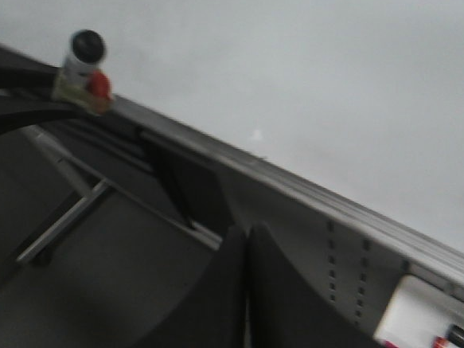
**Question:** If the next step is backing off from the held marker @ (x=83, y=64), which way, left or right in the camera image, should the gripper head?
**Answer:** right

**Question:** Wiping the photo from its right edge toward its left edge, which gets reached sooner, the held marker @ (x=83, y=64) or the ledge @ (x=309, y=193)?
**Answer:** the ledge

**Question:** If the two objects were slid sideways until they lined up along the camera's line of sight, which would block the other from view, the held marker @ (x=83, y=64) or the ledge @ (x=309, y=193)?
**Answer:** the held marker

